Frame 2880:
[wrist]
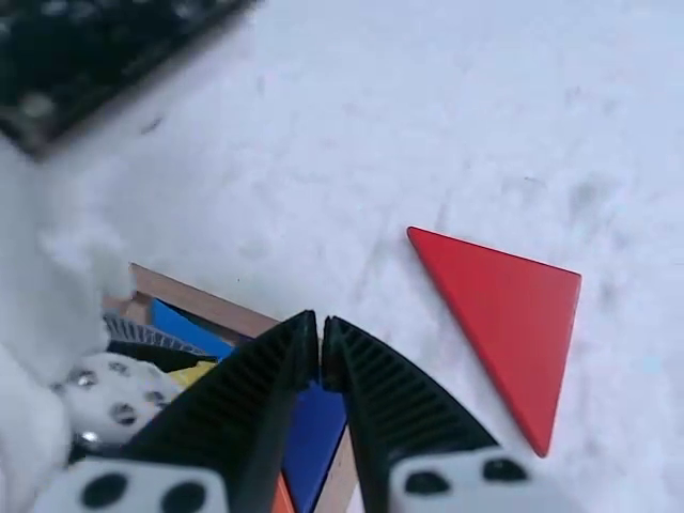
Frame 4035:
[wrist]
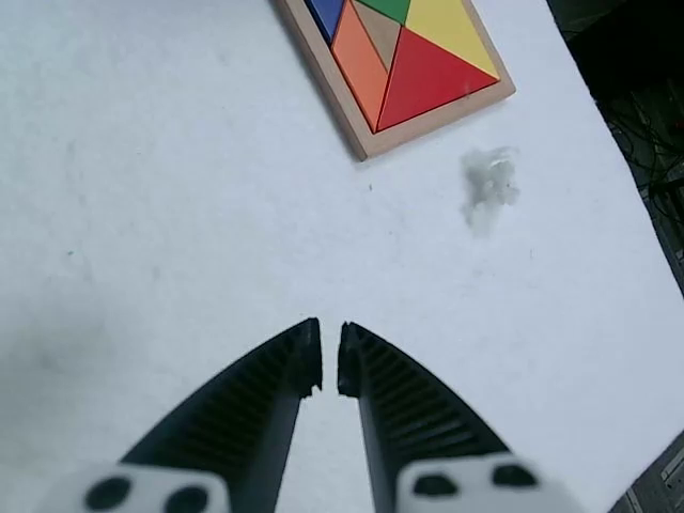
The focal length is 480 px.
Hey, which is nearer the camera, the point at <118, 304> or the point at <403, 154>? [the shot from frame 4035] the point at <118, 304>
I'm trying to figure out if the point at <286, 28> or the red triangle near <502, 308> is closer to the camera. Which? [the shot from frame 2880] The red triangle near <502, 308>, it seems.
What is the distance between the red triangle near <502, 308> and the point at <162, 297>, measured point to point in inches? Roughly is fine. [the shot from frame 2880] About 5 inches, straight-line.
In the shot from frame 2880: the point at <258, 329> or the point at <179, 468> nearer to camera The point at <179, 468> is closest.
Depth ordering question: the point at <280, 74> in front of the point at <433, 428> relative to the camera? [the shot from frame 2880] no
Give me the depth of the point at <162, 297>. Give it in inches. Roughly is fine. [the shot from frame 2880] The point at <162, 297> sits about 8 inches away.
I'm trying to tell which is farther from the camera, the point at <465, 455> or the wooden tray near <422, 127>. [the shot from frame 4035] The wooden tray near <422, 127> is further.
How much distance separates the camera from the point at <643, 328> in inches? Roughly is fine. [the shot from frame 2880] Estimated at 7 inches.
